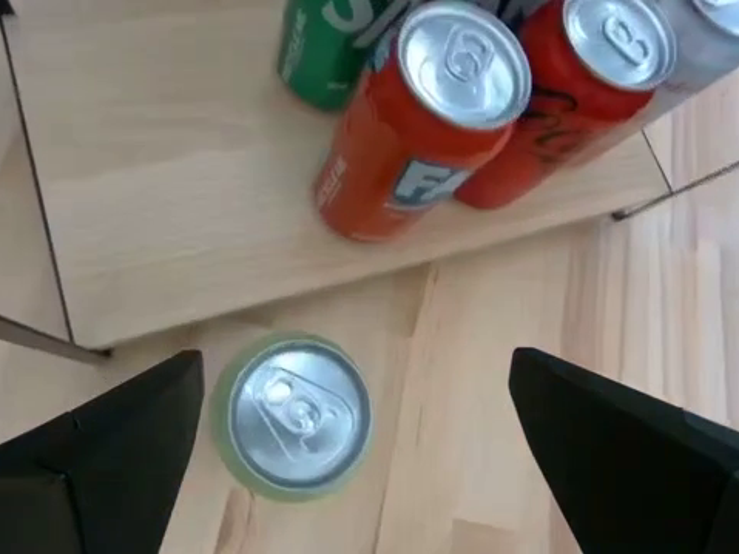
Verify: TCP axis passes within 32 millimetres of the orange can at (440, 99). No.
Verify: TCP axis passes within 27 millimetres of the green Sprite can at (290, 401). No.
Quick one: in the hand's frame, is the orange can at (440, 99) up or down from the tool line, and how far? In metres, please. 0.054 up
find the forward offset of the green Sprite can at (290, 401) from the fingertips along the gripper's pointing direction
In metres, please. 0.059
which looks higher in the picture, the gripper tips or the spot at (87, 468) The gripper tips.
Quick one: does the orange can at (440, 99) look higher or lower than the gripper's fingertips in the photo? Higher.
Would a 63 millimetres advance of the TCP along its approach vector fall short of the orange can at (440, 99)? Yes.
